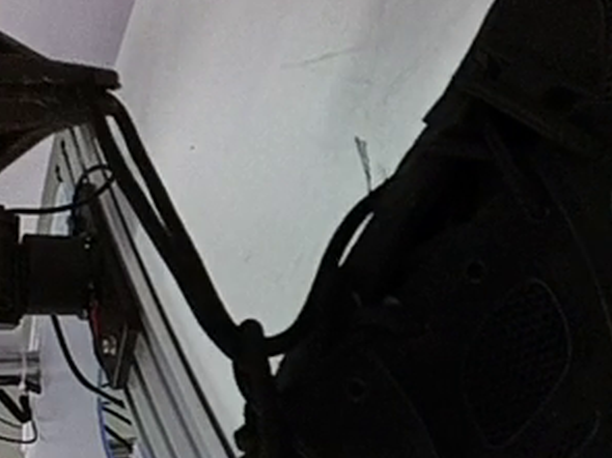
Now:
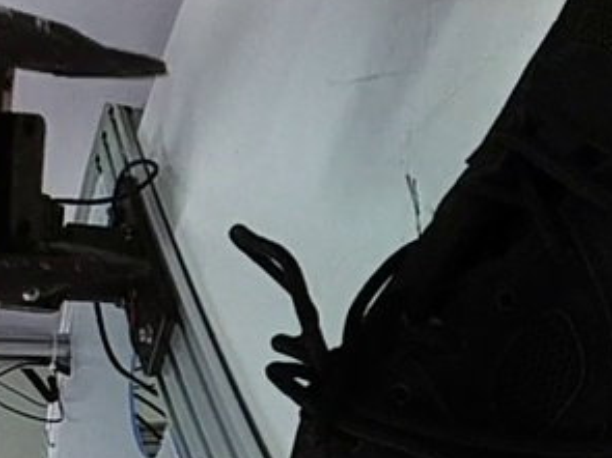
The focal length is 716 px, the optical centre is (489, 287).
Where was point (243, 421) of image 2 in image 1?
[212, 432]
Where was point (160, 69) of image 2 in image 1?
moved
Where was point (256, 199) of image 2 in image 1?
[213, 196]
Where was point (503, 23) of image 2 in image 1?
out of view
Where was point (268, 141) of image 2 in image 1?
[223, 134]
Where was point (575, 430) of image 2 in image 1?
[564, 419]
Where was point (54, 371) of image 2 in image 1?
[25, 391]
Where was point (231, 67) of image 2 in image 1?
[184, 61]
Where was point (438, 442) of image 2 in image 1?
[403, 442]
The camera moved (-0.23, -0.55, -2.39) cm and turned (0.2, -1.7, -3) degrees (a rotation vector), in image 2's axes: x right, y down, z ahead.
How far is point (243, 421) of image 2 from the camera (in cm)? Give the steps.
Match in image 1: (212, 432)
Lens distortion: too large to triangulate
Depth by eye ≈ 41.0 cm
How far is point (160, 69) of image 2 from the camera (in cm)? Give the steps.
Match in image 1: it moved, so can't triangulate
Depth by eye ≈ 20.6 cm
